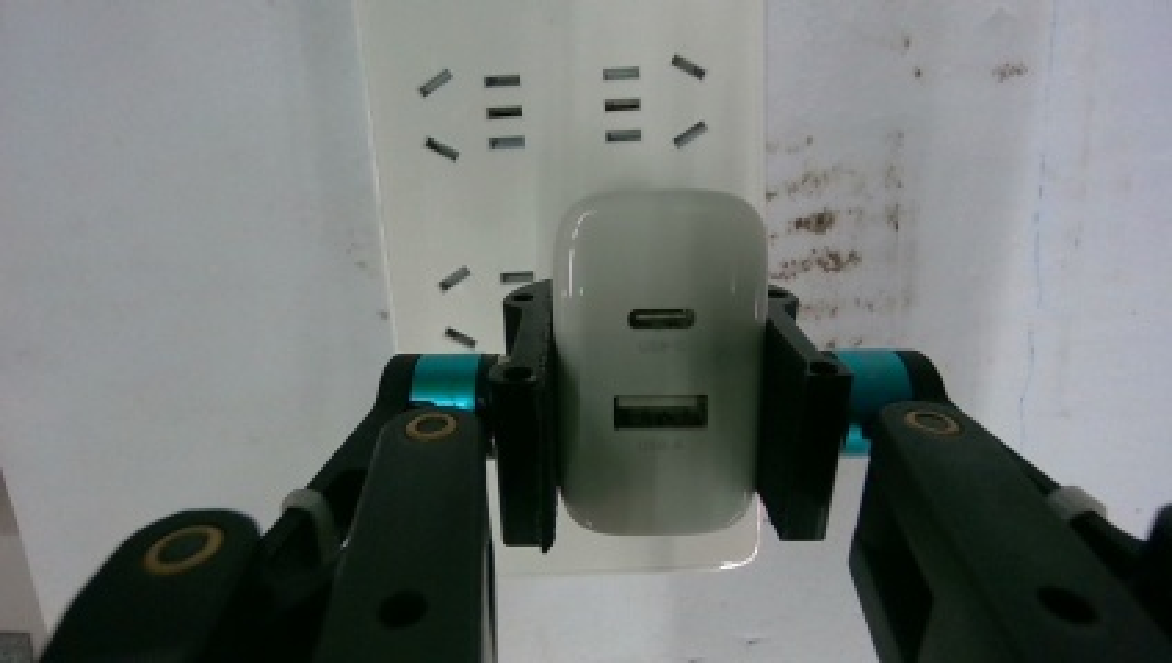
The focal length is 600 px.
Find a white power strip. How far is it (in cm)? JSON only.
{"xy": [551, 103], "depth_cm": 12.8}
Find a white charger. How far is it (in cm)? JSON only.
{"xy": [662, 277], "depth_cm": 9.1}
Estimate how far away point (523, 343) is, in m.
0.09
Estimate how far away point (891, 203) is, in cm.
15.9
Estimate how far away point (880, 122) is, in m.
0.15
